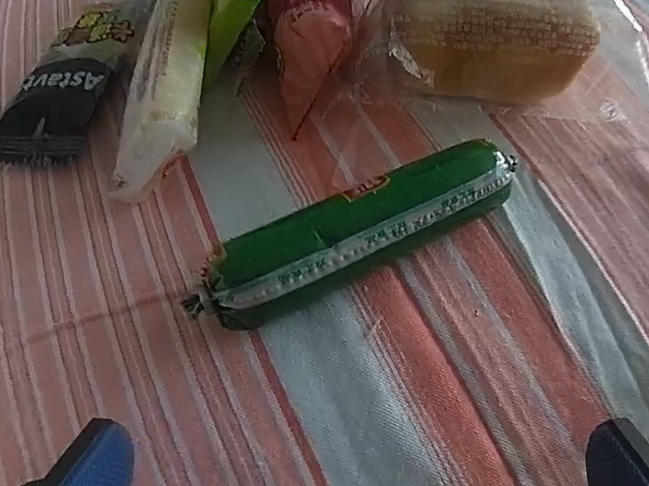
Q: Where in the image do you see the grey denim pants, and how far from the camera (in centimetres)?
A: Not in view.
Q: Point to the pale long bar, then give the depth in centimetres.
A: 167,75, 13.7 cm
Q: Find the red pack and give the pixel.
A: 308,24
Q: At which pixel can you see the black Astave pack, and how far away, in centimetres?
A: 56,90, 16.2 cm
